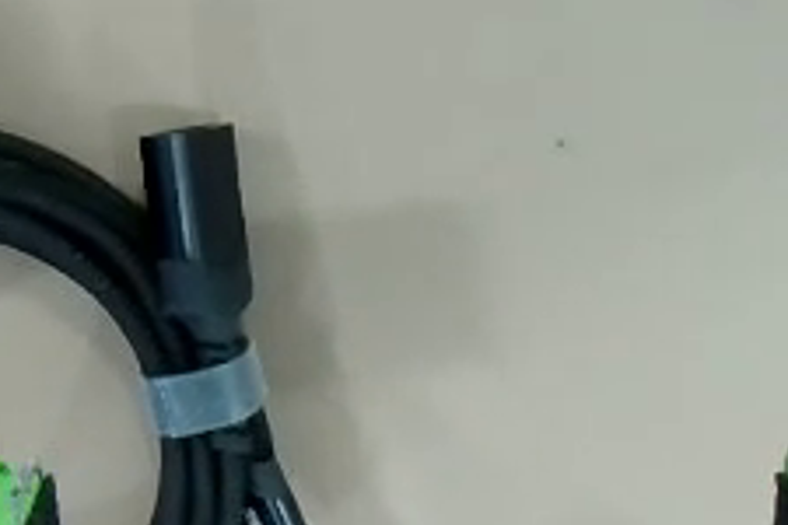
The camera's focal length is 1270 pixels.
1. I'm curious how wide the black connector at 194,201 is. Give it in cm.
1.5
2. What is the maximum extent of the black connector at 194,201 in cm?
3.9
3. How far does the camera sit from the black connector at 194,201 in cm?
20.3
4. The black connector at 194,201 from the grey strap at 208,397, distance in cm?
3.3
